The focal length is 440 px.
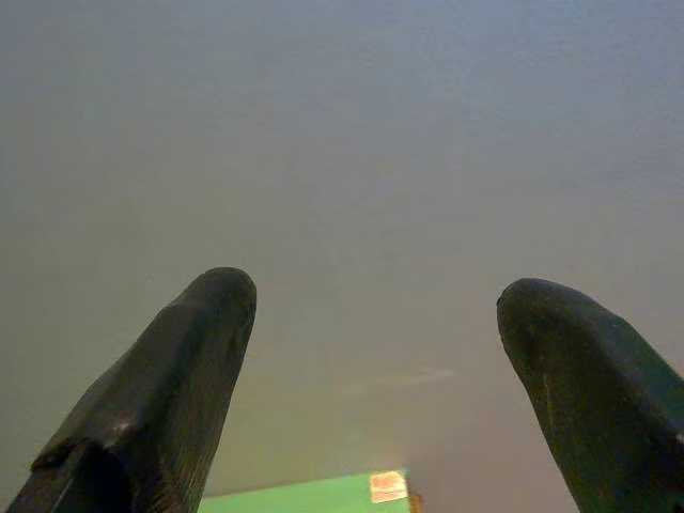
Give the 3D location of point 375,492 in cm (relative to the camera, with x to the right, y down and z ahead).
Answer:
(2.4, 19.7, 36.0)

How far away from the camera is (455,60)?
22.4 centimetres

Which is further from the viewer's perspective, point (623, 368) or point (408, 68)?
point (408, 68)

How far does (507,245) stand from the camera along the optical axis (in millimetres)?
275

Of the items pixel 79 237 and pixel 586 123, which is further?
pixel 79 237

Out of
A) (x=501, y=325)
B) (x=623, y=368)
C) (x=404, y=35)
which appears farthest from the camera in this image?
(x=404, y=35)

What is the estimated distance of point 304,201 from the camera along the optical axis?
26.9 centimetres

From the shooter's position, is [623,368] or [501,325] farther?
[501,325]

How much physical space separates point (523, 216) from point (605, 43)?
0.098 m

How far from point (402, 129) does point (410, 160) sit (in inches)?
0.74

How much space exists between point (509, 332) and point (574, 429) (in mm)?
25

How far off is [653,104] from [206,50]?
237mm

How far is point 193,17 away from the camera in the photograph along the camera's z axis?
22.1 centimetres

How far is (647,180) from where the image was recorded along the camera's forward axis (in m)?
0.249

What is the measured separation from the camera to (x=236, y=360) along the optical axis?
0.090 metres

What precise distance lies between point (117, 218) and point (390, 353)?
0.212 meters

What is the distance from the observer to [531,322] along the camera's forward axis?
85 millimetres

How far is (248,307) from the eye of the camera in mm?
97

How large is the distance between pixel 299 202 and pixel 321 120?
0.052 metres

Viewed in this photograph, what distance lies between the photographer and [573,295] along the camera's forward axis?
0.263 feet

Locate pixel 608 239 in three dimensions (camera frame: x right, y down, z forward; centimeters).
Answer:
(16.2, -1.0, 26.8)

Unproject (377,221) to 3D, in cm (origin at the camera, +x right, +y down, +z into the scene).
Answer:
(2.0, -2.1, 27.3)

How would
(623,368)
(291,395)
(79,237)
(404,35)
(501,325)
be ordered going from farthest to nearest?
(291,395)
(79,237)
(404,35)
(501,325)
(623,368)
